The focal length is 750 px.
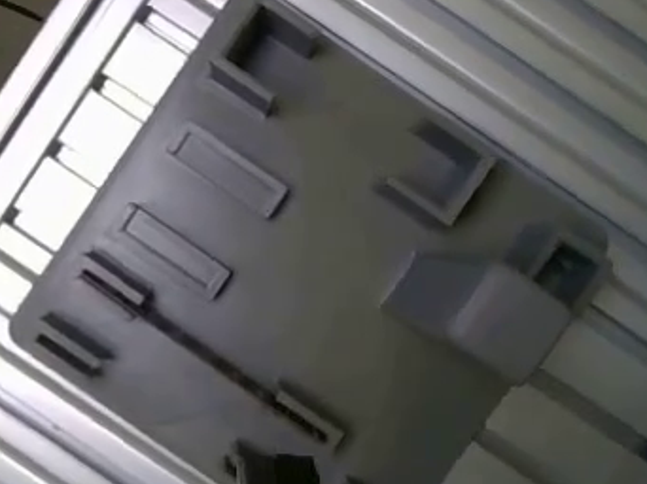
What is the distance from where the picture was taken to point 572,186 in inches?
15.00

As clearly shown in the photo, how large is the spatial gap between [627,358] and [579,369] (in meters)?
0.023

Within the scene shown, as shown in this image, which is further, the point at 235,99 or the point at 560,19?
the point at 560,19

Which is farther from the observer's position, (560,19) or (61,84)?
(560,19)

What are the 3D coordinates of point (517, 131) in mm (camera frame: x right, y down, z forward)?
(92, -53, 377)

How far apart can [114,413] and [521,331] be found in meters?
0.207

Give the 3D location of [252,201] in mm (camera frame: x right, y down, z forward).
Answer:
(-34, -19, 350)

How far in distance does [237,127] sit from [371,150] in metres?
0.065

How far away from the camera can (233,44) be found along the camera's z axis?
323mm

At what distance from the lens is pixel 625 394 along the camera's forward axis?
1.269 ft

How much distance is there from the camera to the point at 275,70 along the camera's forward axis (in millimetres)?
357

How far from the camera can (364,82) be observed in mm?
362

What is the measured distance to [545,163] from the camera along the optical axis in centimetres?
37.9

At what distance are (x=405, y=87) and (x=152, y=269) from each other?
0.496 feet

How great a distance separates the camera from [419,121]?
365 mm

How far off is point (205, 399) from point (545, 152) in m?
0.203

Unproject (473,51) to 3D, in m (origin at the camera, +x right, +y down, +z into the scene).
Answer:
(0.071, -0.091, 0.374)

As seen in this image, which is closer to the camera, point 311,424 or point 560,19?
point 311,424

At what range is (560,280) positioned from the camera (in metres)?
0.359

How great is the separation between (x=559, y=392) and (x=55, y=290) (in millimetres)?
250

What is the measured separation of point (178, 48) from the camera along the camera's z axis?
362 mm
